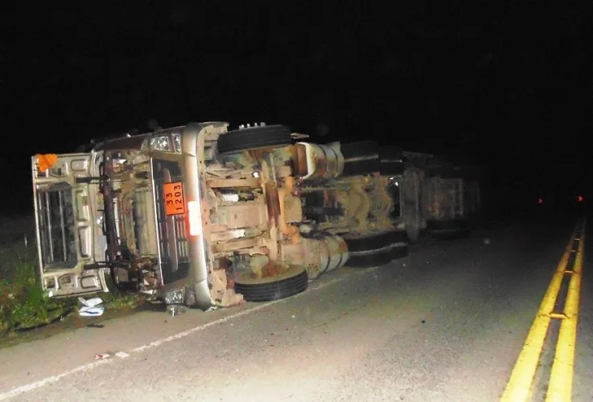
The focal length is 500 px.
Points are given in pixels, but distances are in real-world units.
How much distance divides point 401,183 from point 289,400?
8.46 meters

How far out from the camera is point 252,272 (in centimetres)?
694

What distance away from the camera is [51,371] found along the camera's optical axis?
4059 millimetres

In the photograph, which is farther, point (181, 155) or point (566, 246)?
point (566, 246)

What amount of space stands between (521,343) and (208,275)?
129 inches

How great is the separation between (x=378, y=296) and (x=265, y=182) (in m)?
2.20

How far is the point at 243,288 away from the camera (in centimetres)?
627

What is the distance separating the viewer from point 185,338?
4.89 meters

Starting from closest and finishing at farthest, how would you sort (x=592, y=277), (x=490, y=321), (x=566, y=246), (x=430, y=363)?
1. (x=430, y=363)
2. (x=490, y=321)
3. (x=592, y=277)
4. (x=566, y=246)

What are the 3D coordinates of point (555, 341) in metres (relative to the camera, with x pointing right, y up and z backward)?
(2.46, -1.33, -4.71)

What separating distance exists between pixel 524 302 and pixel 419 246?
6.37 meters

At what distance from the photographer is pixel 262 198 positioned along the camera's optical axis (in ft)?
22.5

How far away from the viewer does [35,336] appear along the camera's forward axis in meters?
5.22

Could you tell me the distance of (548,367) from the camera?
4020 mm

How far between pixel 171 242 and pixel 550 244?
36.4ft

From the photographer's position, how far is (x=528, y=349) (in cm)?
448

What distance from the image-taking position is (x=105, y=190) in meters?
6.17

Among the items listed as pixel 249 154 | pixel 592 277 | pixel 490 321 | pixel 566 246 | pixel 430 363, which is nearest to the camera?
pixel 430 363

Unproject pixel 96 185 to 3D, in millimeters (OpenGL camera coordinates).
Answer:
(-2573, 201, -6383)

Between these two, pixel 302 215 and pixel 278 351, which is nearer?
pixel 278 351

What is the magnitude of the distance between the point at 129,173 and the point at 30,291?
82.4 inches

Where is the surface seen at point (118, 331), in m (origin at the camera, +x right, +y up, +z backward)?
(-1.89, -1.39, -5.27)

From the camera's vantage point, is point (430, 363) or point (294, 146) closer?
point (430, 363)
